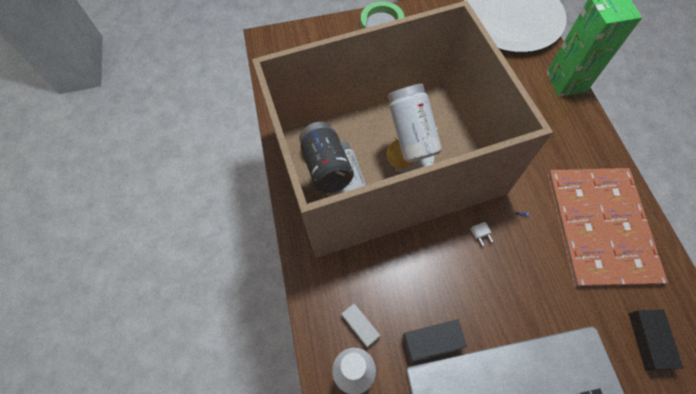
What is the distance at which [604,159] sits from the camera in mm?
887

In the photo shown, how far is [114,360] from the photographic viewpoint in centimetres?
146.0

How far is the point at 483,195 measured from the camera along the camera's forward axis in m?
0.819

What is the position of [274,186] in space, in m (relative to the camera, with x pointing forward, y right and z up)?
(0.877, -0.149, 0.021)

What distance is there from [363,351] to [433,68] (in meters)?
0.595

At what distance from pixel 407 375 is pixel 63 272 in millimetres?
1444

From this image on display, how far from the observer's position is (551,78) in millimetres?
965

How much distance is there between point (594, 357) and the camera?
2.351ft

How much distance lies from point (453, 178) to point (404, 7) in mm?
591

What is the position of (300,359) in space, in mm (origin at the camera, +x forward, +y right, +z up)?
(736, -80, -278)

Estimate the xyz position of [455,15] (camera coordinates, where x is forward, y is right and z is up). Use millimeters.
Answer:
(790, 197, 332)

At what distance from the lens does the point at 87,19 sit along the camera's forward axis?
195.8 cm

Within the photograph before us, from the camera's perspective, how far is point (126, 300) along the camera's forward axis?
1.545m

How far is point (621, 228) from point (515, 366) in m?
0.335

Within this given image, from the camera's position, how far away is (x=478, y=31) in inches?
29.87

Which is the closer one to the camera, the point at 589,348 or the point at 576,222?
the point at 589,348

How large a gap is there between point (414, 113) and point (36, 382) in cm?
154.4

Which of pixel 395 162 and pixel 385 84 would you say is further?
pixel 385 84

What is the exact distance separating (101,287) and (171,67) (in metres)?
1.024

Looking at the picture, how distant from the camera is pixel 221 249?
63.75 inches

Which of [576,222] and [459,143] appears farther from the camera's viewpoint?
[459,143]
